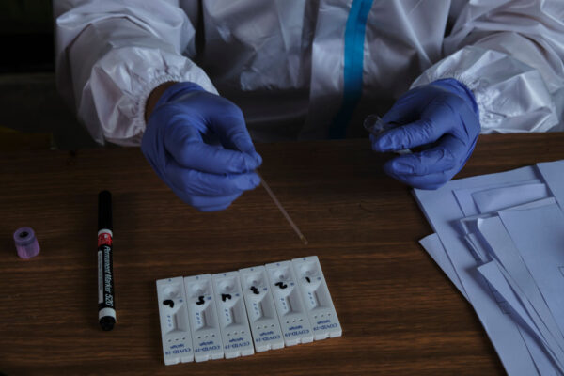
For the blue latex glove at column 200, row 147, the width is 4 inches.
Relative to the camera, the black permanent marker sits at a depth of 27 inches.
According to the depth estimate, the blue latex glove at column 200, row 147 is 27 inches from the camera.
